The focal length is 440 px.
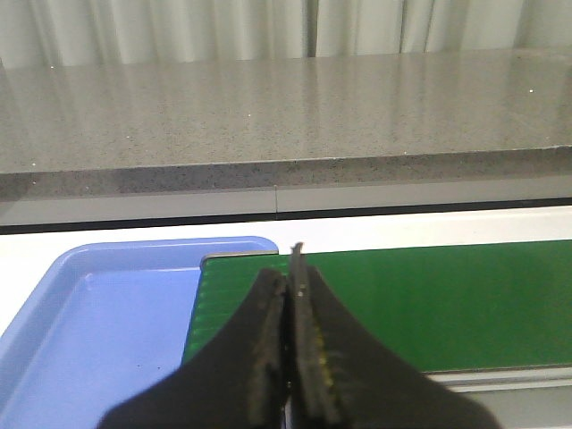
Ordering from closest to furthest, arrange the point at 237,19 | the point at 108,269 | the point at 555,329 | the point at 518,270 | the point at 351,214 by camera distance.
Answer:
1. the point at 555,329
2. the point at 518,270
3. the point at 108,269
4. the point at 351,214
5. the point at 237,19

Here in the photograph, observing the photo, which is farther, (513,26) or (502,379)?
(513,26)

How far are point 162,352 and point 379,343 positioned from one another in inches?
15.82

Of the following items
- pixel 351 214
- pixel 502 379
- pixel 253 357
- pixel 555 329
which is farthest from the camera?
pixel 351 214

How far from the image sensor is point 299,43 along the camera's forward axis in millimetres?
1054

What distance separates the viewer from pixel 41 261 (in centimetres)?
56.7

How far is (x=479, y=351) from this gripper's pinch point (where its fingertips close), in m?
0.276

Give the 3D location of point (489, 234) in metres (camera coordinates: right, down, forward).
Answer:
(0.269, 0.050, 0.589)

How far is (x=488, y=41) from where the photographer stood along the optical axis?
108.5 cm

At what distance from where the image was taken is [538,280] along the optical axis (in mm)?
399

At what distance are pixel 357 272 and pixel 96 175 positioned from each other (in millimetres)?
375

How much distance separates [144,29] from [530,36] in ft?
3.031

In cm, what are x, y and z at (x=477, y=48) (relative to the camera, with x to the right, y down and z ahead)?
(47.0, -36.4, 109.4)

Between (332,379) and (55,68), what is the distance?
47.23 inches

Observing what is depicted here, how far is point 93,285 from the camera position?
520mm

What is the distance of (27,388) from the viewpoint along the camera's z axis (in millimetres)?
399

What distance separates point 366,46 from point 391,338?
2.833ft

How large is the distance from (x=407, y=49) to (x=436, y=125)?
48.0 cm

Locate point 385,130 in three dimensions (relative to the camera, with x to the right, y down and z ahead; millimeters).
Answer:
(150, -100, 668)

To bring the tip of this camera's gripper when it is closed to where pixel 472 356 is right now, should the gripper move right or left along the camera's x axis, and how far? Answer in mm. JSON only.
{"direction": "right", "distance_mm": 139}

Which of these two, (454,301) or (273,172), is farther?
(273,172)

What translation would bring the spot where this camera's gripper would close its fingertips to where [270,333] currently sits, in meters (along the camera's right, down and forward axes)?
(-0.002, -0.009, -0.038)

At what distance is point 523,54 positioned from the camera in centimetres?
105.4

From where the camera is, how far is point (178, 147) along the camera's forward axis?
0.639m

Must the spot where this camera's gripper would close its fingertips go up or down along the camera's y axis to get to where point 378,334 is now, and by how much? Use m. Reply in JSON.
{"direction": "down", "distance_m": 0.077}

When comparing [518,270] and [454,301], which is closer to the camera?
[454,301]

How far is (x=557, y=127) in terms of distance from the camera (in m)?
0.653
